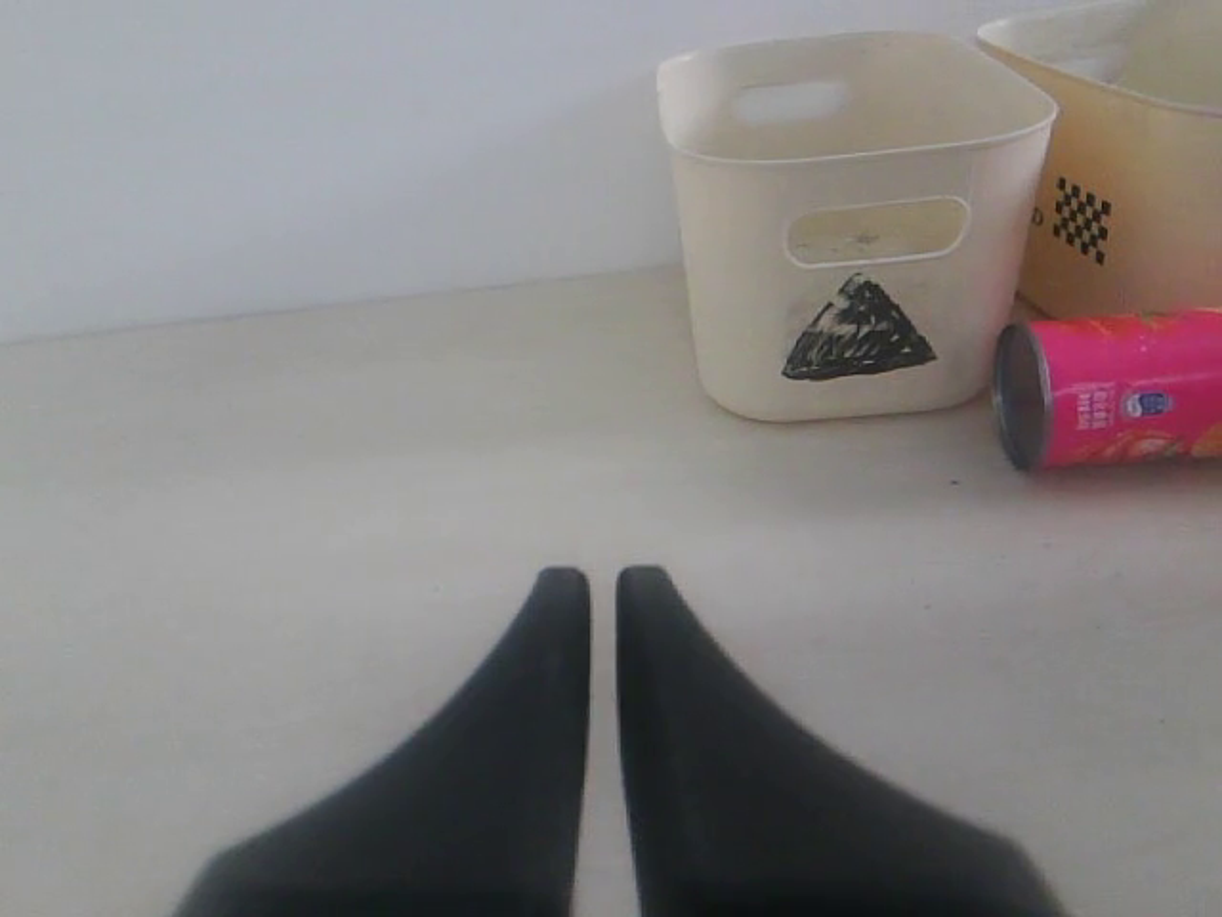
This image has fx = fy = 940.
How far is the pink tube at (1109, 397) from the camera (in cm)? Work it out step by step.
Physical size ≈ 5.9 cm
Endpoints: (1104, 318), (1114, 463)
Apparent size = √((1114 - 1104)² + (463 - 318)²) = 145 px
Depth = focal length · physical size / apparent size = 940 · 5.9 / 145 = 38.2 cm
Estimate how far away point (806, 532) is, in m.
0.410
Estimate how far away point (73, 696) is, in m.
0.369
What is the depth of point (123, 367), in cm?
61.3
